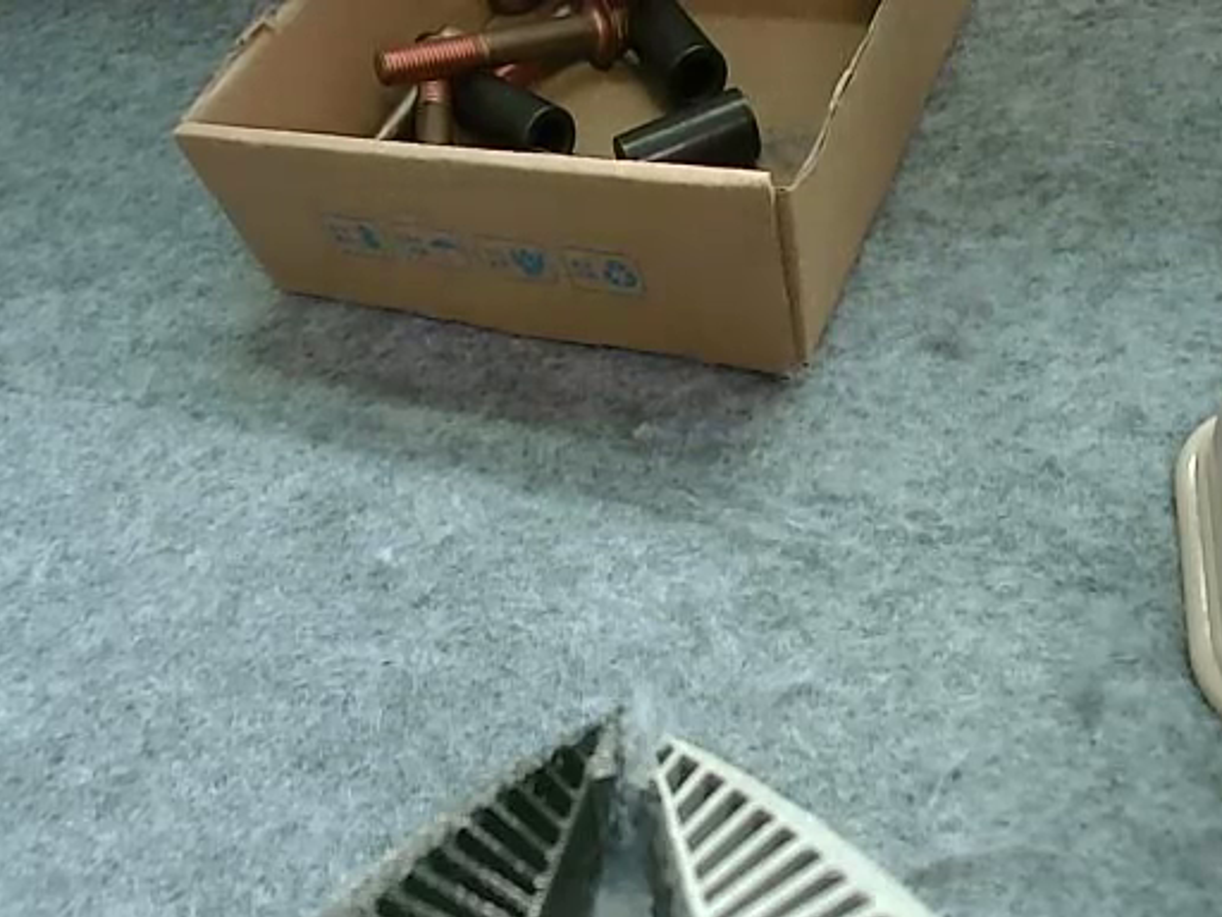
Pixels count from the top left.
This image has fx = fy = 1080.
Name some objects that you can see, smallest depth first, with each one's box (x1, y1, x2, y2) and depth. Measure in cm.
- brown cardboard box: [177, 0, 967, 373]; 21.5 cm
- black plastic tube: [613, 88, 761, 167]; 26.5 cm
- black plastic tube: [628, 0, 728, 107]; 28.3 cm
- black plastic tube: [453, 72, 575, 155]; 28.6 cm
- copper bolt: [413, 79, 453, 146]; 28.9 cm
- copper bolt: [375, 0, 625, 86]; 30.5 cm

